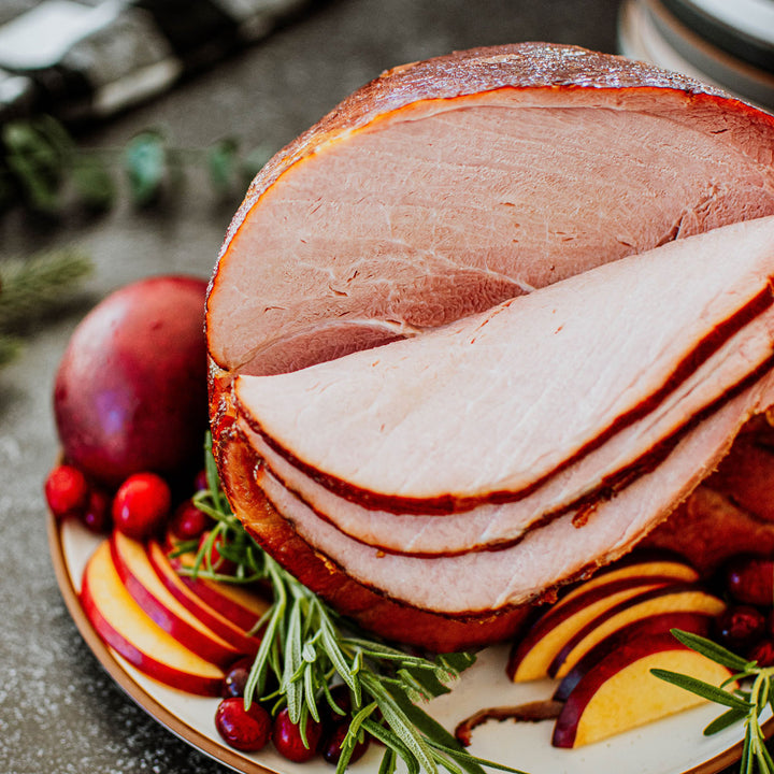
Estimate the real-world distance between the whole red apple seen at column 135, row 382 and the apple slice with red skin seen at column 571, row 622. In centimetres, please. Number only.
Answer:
16.1
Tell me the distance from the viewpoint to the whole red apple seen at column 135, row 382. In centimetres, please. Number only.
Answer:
43.0
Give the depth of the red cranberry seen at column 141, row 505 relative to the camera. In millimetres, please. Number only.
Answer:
414
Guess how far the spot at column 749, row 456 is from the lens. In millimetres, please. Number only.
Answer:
385
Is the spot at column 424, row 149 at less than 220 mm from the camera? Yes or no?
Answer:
No
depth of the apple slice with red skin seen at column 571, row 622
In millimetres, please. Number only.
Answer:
381
